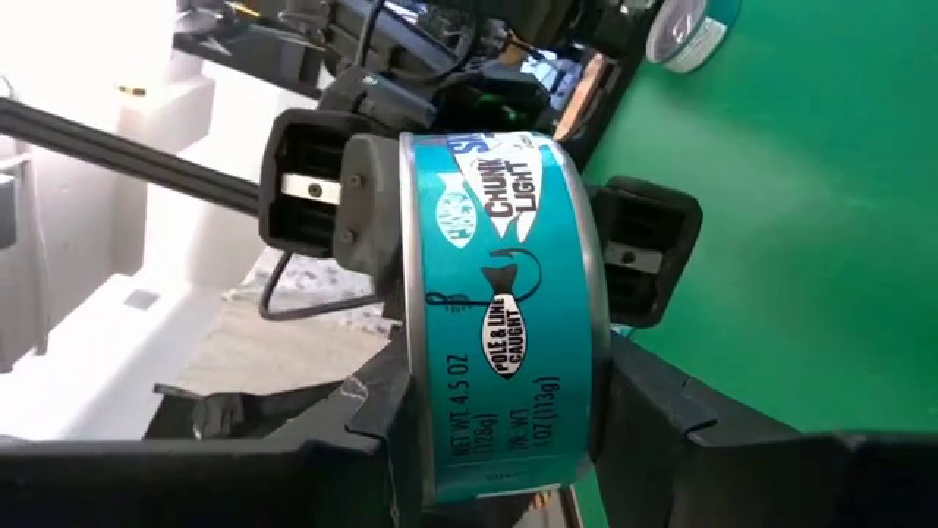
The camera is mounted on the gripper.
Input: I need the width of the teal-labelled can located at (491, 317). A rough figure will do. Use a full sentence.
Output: The teal-labelled can located at (491, 317) has a width of 3 cm.
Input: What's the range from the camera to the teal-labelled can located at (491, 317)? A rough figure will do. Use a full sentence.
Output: The image puts the teal-labelled can located at (491, 317) at a depth of 8 cm.
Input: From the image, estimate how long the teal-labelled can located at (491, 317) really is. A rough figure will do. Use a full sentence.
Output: Measured end to end, the teal-labelled can located at (491, 317) is approximately 7 cm.
